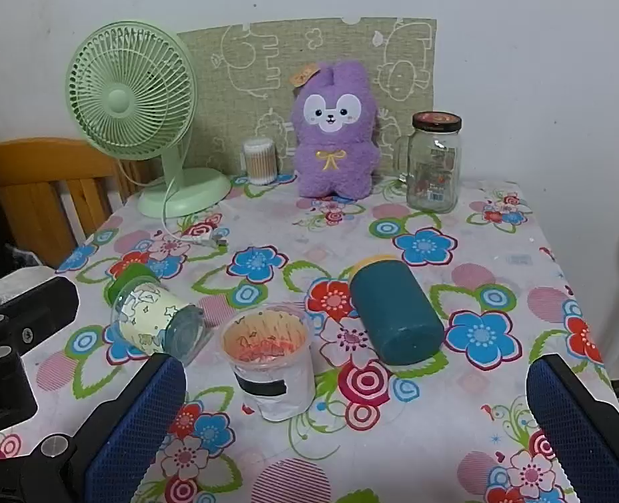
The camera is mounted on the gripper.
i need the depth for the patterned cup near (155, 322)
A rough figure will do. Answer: 35 cm
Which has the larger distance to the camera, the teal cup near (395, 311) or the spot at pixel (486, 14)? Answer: the spot at pixel (486, 14)
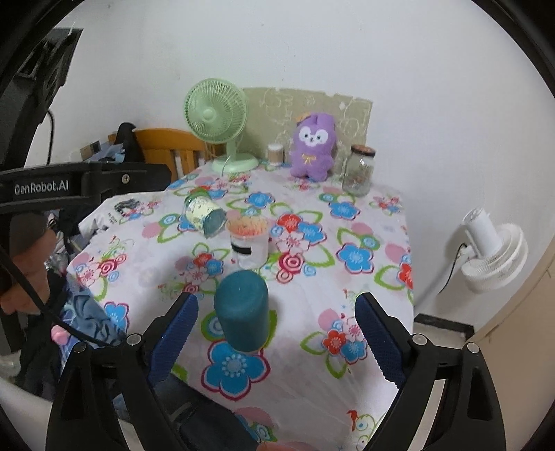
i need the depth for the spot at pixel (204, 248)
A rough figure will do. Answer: 40 cm
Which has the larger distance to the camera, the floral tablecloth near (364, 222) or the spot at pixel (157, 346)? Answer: the floral tablecloth near (364, 222)
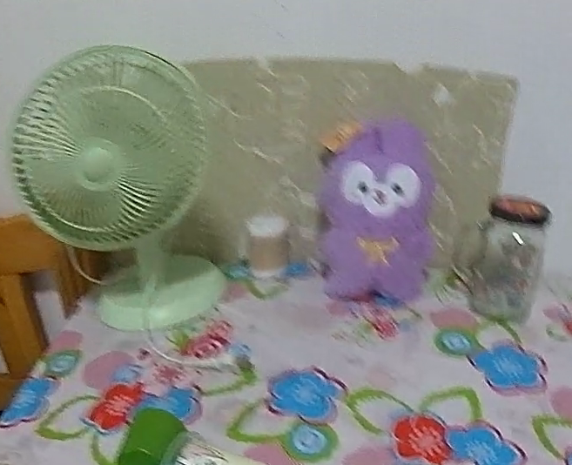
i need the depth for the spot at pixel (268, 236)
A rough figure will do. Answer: 70 cm
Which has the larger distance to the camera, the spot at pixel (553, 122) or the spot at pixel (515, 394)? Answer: the spot at pixel (553, 122)
